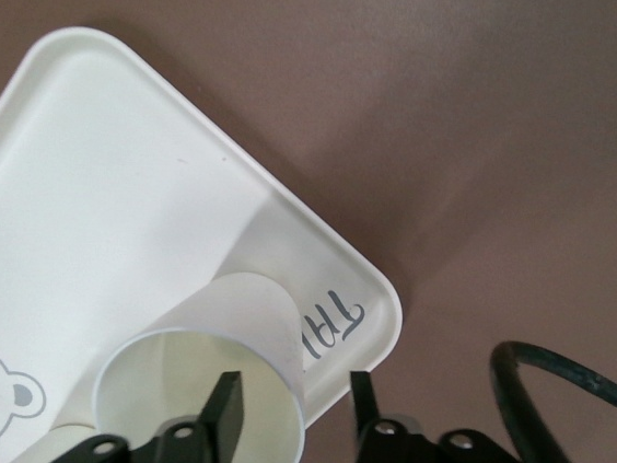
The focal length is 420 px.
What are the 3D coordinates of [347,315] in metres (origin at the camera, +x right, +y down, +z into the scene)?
(0.021, 0.044, 0.222)

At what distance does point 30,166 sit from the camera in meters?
0.216

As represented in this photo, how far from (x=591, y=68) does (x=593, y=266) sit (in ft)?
0.311

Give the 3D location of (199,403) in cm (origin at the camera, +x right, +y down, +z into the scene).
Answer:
(-5.1, 8.1, 19.8)

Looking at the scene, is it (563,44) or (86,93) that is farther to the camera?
(86,93)

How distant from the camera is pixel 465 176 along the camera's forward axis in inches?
7.94

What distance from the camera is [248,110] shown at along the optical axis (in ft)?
0.666

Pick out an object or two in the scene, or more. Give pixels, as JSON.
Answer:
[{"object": "cup", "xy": [205, 395]}]

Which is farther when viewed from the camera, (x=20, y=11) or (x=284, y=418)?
(x=20, y=11)

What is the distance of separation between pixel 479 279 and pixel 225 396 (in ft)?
0.461

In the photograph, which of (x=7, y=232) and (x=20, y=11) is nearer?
(x=20, y=11)

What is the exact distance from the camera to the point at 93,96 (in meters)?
0.205

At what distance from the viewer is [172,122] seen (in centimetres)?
20.5

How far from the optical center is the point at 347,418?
0.785 feet

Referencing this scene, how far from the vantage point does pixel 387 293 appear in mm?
214

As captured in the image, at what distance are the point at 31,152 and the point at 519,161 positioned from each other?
239 millimetres

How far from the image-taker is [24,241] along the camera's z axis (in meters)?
0.228

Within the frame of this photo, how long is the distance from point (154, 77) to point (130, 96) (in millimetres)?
19
